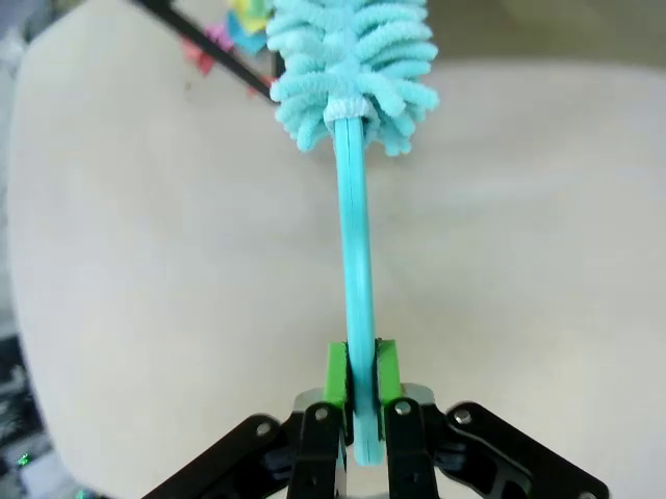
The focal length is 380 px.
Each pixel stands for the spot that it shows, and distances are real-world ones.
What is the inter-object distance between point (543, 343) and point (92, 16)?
540mm

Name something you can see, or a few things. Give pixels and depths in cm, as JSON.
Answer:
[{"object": "duster", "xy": [354, 62], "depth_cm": 12.5}]

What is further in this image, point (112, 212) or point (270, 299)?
point (112, 212)

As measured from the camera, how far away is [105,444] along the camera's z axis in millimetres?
335

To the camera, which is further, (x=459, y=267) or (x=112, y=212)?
(x=112, y=212)

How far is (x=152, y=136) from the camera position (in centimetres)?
28.5

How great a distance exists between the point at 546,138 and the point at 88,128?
400 mm

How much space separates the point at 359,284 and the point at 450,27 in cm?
21.3

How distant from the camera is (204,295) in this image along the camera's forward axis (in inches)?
11.26

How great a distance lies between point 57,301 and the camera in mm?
329

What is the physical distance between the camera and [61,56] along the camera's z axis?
1.009ft

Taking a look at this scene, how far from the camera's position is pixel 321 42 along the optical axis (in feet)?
0.412

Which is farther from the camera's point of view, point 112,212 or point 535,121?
point 112,212

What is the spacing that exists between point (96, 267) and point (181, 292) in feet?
0.351

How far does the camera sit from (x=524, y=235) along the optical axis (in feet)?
0.766

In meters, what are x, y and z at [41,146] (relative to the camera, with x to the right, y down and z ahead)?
(-0.338, -0.125, 0.320)

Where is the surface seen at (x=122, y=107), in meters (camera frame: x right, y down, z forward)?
(-0.200, -0.137, 0.290)

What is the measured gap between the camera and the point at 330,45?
124 millimetres
